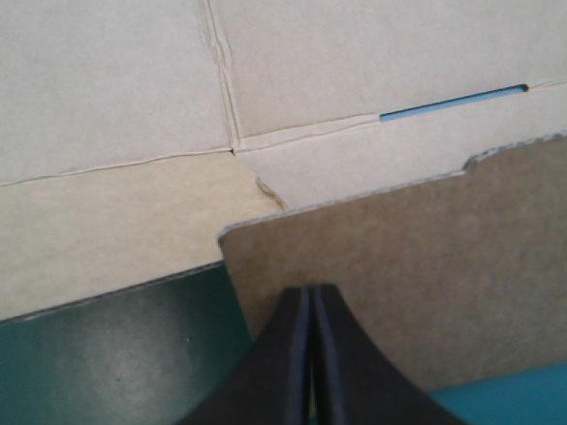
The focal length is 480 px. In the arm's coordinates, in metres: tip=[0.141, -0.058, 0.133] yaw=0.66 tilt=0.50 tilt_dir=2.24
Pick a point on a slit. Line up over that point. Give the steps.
Slit: pixel (521, 88)
Spot straight below the gripper: (312, 300)
Offset right in the image ≈ 0.087 m
Offset up in the image ≈ 0.082 m
Image right, in the arm's axes = (cos(yaw), sin(yaw)) = (cos(0.66), sin(0.66)) = (0.790, 0.613)
Image up, in the arm's axes = (-sin(yaw), cos(yaw)) = (-0.613, 0.790)
Move = offset right × image right + offset up × image up = 0.087 × (0.790, 0.613) + 0.082 × (-0.613, 0.790) = (0.018, 0.118) m
New position = tip + move = (0.141, -0.058) + (0.018, 0.118) = (0.159, 0.060) m
Length of the move = √(0.018² + 0.118²) = 0.119 m
Lined up to begin with (within 0.02 m)? 0.119 ≥ 0.02, so no
